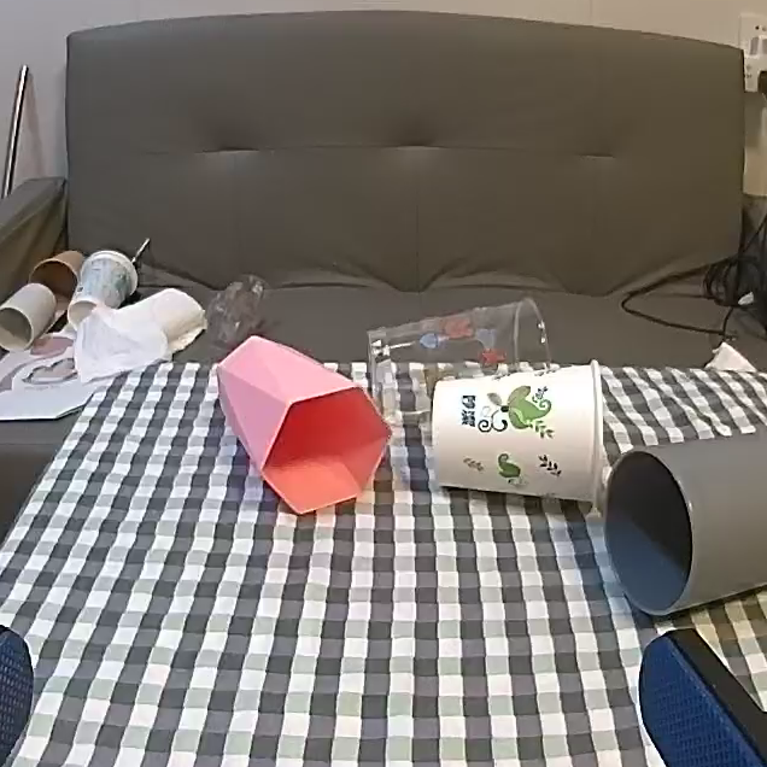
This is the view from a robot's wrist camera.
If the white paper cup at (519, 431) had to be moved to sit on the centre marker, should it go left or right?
left
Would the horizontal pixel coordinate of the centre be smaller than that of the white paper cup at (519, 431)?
yes
